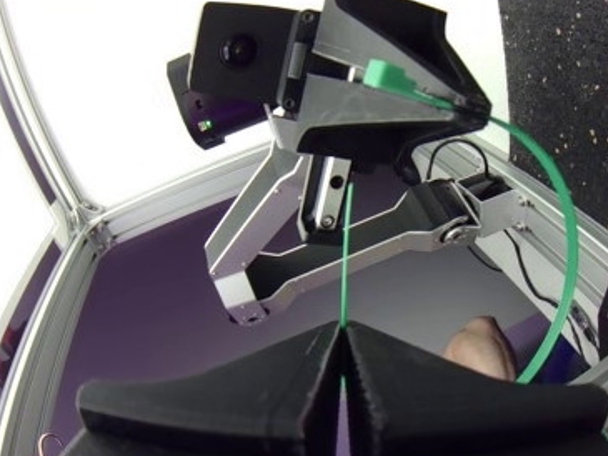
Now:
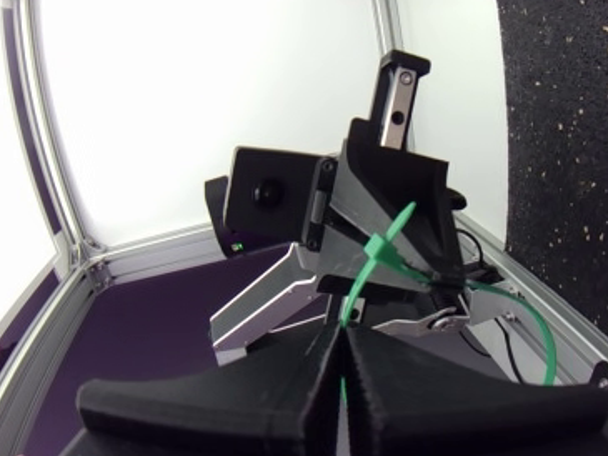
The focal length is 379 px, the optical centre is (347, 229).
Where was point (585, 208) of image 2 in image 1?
[590, 112]
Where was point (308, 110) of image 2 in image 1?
hidden
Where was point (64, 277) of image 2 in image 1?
[65, 245]
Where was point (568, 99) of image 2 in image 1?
[564, 3]
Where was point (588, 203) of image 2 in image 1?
[593, 106]
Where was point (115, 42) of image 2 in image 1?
[87, 1]
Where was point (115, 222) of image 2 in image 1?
[106, 182]
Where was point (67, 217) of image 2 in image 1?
[60, 184]
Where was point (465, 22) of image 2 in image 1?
out of view
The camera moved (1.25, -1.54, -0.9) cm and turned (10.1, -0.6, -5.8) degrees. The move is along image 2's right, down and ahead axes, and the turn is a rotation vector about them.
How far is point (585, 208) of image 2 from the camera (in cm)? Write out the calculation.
Same point in image 1: (590, 112)
Lens distortion: too large to triangulate
Depth by eye ≈ 32.1 cm
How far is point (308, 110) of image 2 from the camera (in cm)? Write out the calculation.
Same point in image 1: hidden, so can't triangulate
Depth by eye ≈ 74.7 cm
